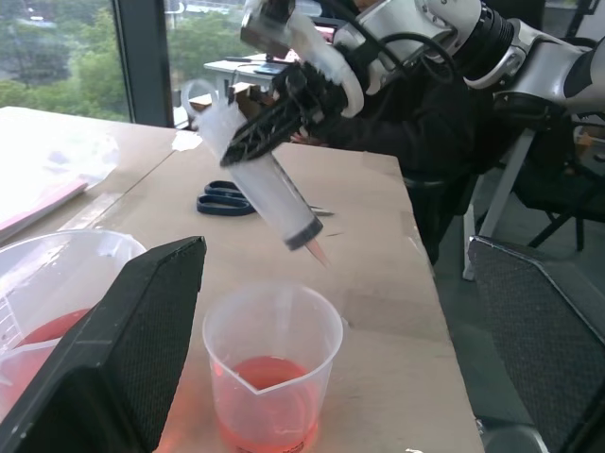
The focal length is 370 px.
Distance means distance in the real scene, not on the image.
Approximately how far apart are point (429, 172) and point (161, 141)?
55.4cm

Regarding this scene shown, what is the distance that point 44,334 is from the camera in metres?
0.23

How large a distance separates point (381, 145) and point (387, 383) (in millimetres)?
631

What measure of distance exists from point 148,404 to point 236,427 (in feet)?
0.54

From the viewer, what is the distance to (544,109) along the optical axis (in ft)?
1.05

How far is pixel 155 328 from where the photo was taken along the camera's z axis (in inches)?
2.66

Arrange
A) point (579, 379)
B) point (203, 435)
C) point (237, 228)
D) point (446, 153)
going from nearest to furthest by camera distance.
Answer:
point (579, 379)
point (203, 435)
point (237, 228)
point (446, 153)

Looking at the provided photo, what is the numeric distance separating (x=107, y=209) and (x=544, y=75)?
1.588ft

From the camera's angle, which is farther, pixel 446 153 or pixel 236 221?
pixel 446 153

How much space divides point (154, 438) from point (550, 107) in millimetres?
375

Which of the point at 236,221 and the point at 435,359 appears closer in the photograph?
the point at 435,359

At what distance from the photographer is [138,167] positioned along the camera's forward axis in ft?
1.86

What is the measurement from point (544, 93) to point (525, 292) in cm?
31.6

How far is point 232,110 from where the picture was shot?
0.934 ft

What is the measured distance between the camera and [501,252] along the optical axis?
83 mm

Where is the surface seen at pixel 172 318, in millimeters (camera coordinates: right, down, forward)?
(-26, 18, 74)

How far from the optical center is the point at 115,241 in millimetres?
236

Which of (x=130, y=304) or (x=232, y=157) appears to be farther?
(x=232, y=157)

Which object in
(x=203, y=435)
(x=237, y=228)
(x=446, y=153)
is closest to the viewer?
(x=203, y=435)

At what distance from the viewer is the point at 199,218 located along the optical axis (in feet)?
1.51

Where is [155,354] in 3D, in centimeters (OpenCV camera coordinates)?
(-2.6, 2.3, 6.6)

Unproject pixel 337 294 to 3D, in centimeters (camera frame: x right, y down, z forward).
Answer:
(3.4, 6.6, 36.0)

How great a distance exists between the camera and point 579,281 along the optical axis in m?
0.07
